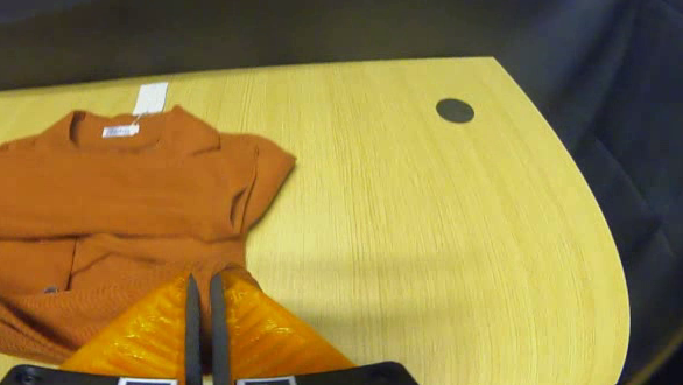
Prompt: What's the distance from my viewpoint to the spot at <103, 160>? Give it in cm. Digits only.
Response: 37.5

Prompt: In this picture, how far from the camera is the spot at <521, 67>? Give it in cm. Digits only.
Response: 60.3

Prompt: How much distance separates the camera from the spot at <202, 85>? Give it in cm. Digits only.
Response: 51.1

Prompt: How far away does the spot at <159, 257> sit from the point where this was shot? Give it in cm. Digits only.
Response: 31.1

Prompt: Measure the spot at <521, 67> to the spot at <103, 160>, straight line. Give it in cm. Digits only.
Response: 70.1

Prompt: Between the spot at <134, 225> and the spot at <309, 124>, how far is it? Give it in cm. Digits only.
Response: 25.6

